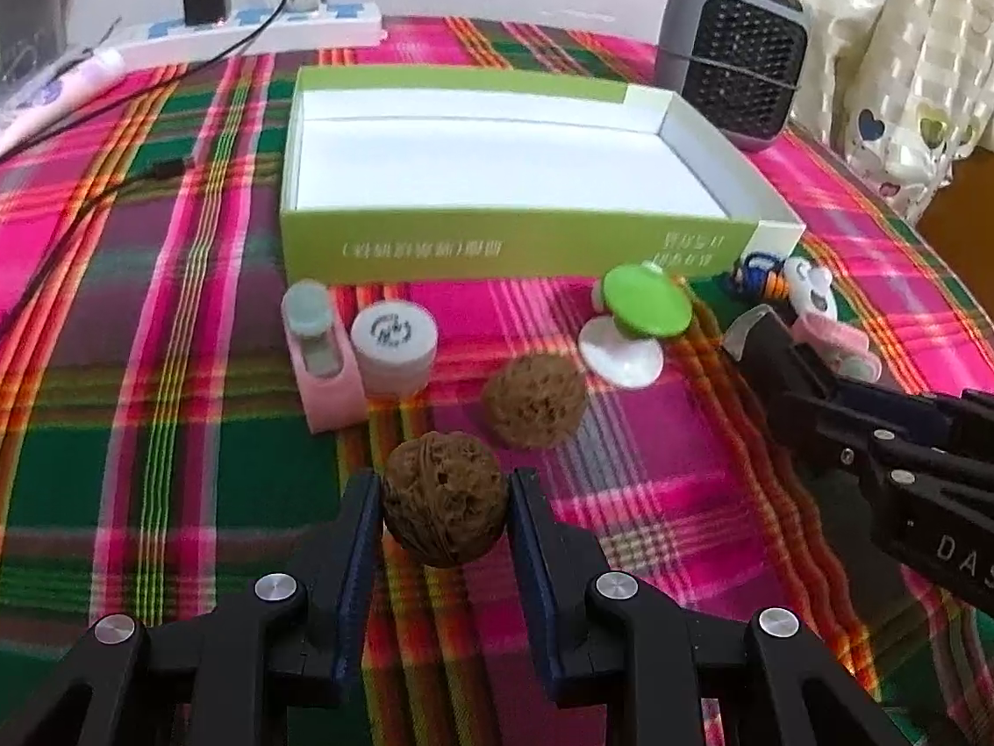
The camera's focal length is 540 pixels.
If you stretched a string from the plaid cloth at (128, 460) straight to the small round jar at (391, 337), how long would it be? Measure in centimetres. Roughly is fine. ~9cm
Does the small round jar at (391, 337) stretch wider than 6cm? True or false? False
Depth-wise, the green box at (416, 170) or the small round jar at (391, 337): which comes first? The small round jar
